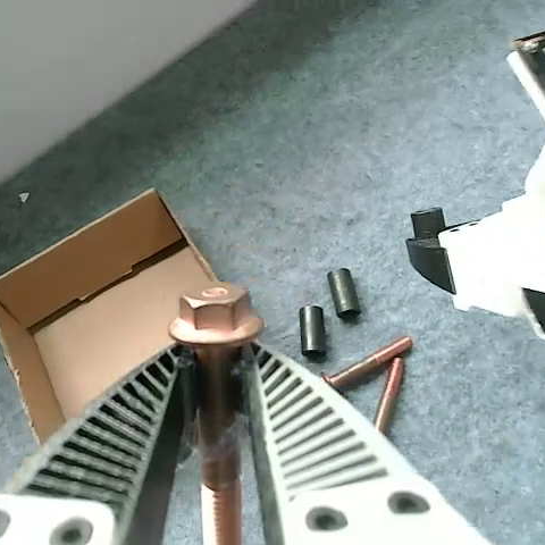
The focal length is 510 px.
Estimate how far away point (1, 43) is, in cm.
42.1
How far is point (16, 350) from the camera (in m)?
0.372
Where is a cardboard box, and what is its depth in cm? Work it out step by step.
Pixel: (83, 311)
Edge pixels: (9, 367), (188, 237)
Apparent span = sqrt((188 - 9)^2 + (367 - 237)^2) = 221 px
Physical span: about 16.9 cm
Depth = focal length * physical span / apparent span = 510 * 16.9 / 221 = 39.0 cm
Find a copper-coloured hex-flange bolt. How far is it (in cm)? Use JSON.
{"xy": [216, 323], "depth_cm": 12.2}
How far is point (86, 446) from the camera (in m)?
0.092
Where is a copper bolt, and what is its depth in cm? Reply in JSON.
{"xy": [387, 400], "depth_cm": 34.1}
